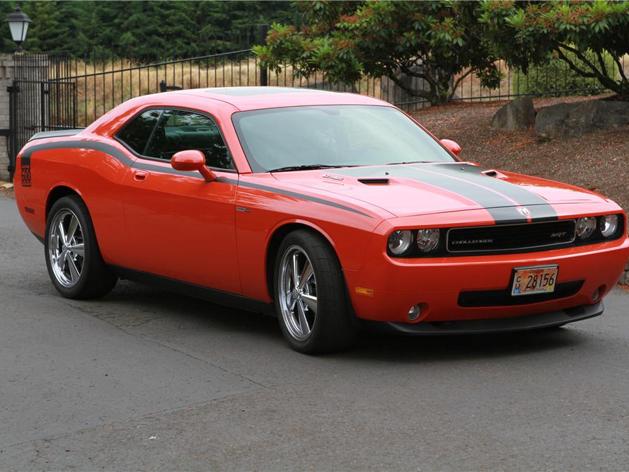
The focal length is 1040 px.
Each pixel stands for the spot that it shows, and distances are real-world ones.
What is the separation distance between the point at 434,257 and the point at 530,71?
17236 mm

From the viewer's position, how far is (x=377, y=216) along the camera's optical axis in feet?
18.7

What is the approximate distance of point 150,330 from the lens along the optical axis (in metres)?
7.03

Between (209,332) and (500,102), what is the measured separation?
45.0 ft

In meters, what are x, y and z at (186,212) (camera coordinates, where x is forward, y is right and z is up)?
(6.93, -0.85, 0.16)

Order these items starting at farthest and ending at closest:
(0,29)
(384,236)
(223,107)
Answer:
(0,29) > (223,107) > (384,236)

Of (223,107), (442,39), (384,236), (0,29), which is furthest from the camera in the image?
(0,29)

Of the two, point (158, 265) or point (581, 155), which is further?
point (581, 155)

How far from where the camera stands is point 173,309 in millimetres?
7736

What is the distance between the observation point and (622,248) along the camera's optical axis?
6370 mm

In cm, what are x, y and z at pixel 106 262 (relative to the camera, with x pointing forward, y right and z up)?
(787, -157, -20)

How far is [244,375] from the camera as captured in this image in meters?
5.75

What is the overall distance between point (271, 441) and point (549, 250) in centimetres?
226

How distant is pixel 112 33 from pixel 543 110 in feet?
163

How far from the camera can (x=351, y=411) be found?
5.04 meters

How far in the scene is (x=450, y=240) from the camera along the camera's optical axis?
579 centimetres

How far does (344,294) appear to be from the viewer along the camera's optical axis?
5.91 m

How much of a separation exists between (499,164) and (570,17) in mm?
2133

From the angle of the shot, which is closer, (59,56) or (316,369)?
(316,369)

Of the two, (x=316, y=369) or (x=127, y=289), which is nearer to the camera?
(x=316, y=369)

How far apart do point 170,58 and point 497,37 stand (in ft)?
147

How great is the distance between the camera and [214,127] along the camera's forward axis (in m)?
7.07

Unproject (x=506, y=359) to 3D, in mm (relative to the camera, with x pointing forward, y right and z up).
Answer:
(6033, 1117, -715)
